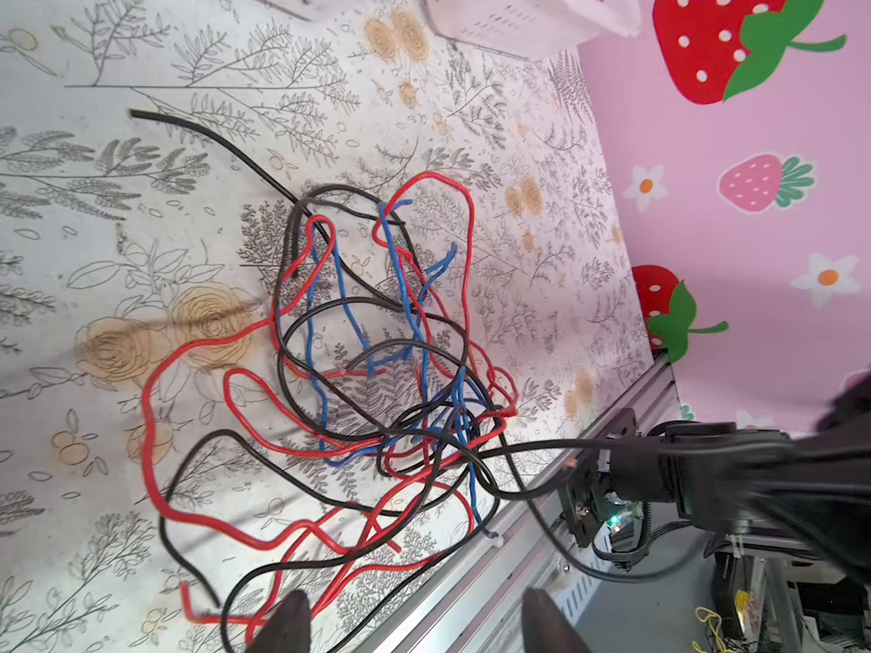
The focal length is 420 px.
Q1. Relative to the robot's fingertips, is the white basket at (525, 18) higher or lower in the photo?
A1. Higher

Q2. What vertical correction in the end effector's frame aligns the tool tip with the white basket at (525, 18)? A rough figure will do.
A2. Up: 180 mm

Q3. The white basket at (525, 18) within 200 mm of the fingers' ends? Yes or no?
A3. No

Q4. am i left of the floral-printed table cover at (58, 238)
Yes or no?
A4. No

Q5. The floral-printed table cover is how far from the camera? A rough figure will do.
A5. 169 mm

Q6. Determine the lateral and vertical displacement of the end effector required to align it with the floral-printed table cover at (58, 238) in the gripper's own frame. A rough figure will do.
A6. Left: 144 mm / up: 58 mm

